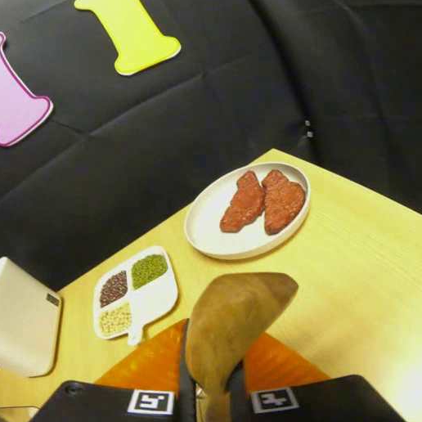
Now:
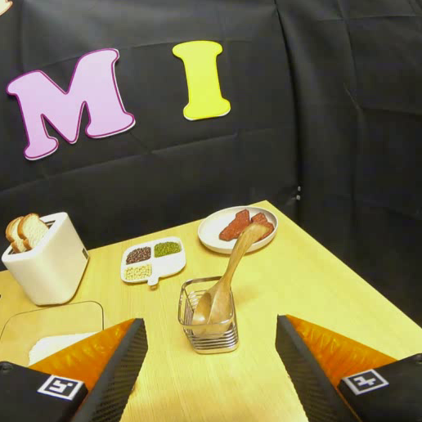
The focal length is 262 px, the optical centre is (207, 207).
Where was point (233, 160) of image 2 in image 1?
[208, 110]
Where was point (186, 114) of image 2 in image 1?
[121, 69]
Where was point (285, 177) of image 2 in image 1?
[286, 111]
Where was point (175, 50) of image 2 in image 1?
[78, 3]
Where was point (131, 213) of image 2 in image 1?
[98, 222]
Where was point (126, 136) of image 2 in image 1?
[49, 126]
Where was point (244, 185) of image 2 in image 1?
[237, 135]
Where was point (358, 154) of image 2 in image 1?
[372, 62]
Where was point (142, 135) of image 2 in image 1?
[69, 116]
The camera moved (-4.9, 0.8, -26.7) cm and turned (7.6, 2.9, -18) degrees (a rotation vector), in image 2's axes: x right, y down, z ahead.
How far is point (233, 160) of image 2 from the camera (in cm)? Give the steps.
In image 1: (208, 110)
Lens distortion: too large to triangulate
Depth by eye ≈ 90.2 cm
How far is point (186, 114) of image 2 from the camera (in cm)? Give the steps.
In image 1: (121, 69)
Lens distortion: too large to triangulate
Depth by eye ≈ 78.9 cm
